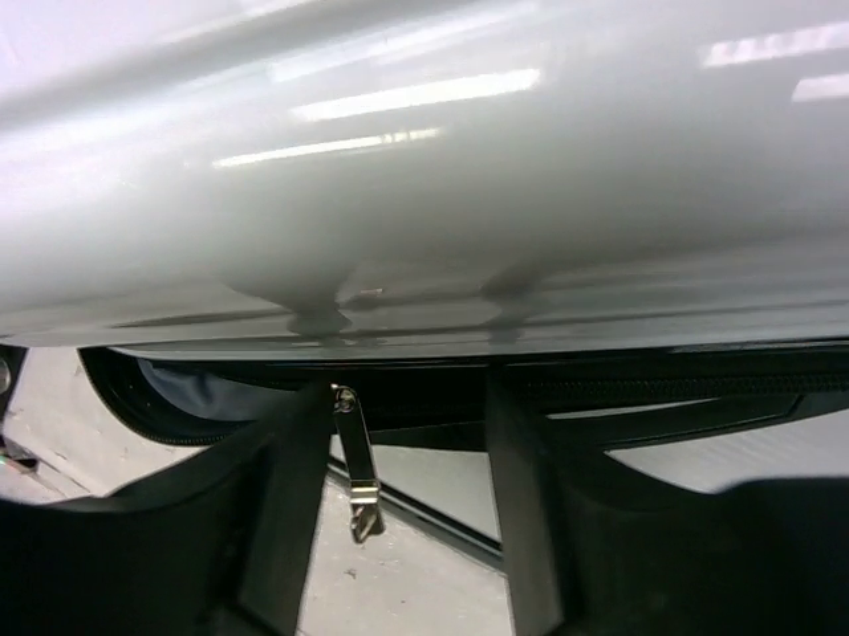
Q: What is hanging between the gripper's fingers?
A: a zipper pull
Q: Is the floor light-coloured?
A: yes
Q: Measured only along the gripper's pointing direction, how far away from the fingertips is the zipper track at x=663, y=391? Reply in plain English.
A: Moving straight along its axis, the tool tip reaches the level of the zipper track at x=663, y=391 after 0.9 cm.
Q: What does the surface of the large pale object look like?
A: smooth and glossy, with bright reflections
